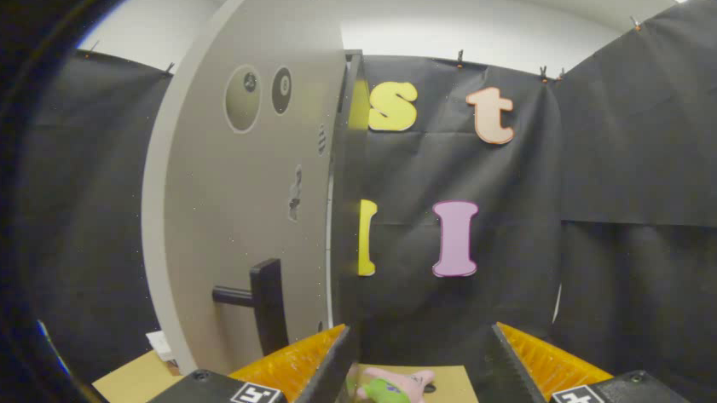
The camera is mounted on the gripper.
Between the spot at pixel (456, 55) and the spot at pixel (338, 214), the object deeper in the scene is the spot at pixel (456, 55).
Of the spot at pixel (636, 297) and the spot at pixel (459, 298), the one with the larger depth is the spot at pixel (459, 298).
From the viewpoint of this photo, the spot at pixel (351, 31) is 110.4cm away.
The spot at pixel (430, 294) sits 89.5cm from the camera.
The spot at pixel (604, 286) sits 54.0cm from the camera.
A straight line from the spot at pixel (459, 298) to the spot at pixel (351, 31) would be 145.3cm long.
